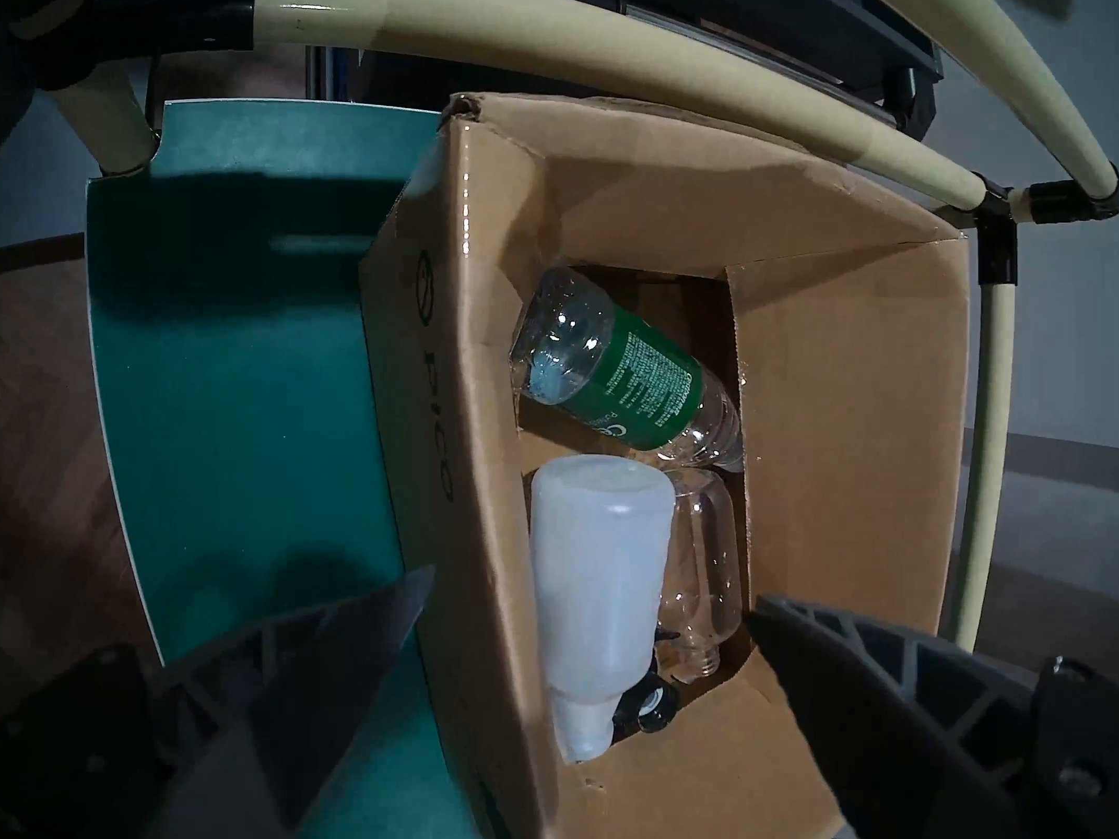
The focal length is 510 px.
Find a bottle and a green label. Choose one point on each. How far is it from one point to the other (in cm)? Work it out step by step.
Bottle: at (588, 360), depth ≈ 22.4 cm
Green label: at (639, 396), depth ≈ 24.0 cm
Gap in the image plane ≈ 2.8 cm
Depth gap = 24.0 - 22.4 = 1.6 cm
Total distance = √(gap in the image plane² + depth gap²) = √(2.8² + 1.6²) = 3.2 cm
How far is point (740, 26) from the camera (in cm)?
25.6
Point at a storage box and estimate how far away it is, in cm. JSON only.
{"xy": [811, 284], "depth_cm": 25.4}
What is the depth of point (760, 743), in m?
0.305
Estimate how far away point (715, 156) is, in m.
0.133
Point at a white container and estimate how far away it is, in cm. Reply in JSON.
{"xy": [602, 511], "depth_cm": 22.7}
